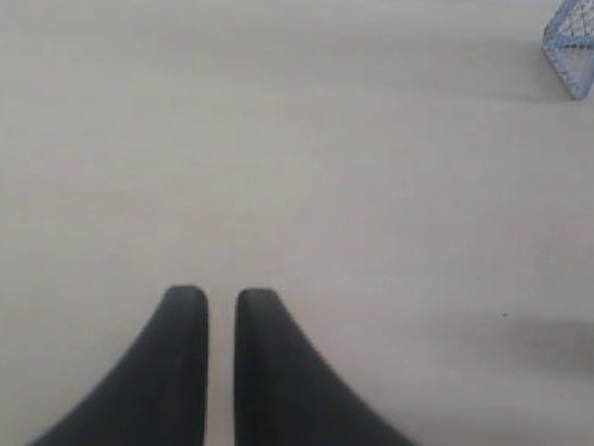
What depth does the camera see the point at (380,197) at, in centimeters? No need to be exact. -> 45 cm
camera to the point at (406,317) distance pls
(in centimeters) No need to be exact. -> 38 cm
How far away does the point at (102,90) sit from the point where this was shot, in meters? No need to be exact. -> 0.52 m
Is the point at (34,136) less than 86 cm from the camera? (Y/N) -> Y
